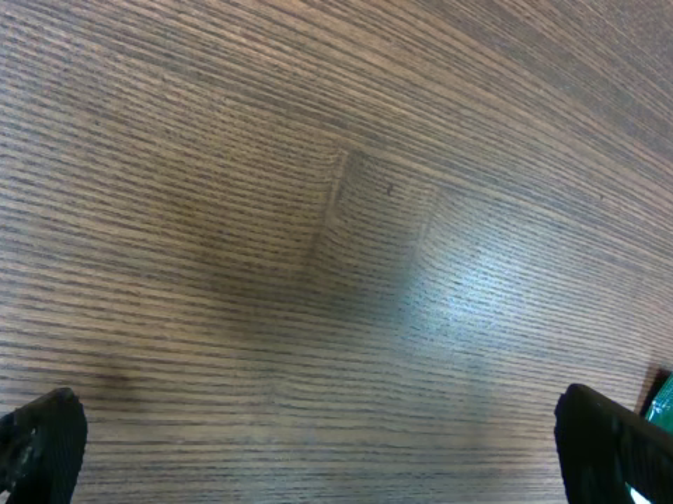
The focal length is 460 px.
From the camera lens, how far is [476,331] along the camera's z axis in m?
0.17

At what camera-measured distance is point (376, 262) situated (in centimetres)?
14.8

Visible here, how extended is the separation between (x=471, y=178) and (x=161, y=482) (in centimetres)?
13.7

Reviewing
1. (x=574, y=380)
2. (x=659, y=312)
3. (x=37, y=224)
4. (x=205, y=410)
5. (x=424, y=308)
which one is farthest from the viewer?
(x=659, y=312)

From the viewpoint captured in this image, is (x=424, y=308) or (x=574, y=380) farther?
(x=574, y=380)

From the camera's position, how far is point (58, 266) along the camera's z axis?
106 millimetres

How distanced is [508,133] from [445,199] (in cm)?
3.5

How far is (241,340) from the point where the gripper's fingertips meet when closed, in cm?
4.3

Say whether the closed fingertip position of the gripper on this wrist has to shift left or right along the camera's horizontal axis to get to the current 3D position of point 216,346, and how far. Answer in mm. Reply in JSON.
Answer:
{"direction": "left", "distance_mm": 30}

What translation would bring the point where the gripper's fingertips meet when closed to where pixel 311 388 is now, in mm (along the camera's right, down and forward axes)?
(-4, 10, 49)

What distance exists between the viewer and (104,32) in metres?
0.10

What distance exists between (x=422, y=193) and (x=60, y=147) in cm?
10.4

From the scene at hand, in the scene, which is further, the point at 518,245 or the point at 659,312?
the point at 659,312

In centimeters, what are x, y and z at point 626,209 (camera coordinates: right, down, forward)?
(12.6, -1.9, 20.2)

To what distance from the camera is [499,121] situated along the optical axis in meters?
0.16

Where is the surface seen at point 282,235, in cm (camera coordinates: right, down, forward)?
(-1.6, -0.5, 13.1)

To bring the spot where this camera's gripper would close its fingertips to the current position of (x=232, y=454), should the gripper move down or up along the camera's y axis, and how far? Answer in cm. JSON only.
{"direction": "down", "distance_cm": 2.7}

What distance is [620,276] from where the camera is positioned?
0.21 meters

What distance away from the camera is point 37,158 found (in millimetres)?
101

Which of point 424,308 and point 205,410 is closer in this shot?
point 205,410

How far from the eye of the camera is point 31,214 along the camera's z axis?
102 millimetres

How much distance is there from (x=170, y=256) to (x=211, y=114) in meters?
0.04

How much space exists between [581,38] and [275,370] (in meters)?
0.16

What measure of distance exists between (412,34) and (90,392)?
5.39 inches

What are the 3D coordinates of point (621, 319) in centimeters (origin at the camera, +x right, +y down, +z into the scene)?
(13.3, 3.2, 21.6)

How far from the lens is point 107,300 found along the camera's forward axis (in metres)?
0.11

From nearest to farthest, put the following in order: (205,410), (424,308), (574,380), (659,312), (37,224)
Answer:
(37,224) < (205,410) < (424,308) < (574,380) < (659,312)
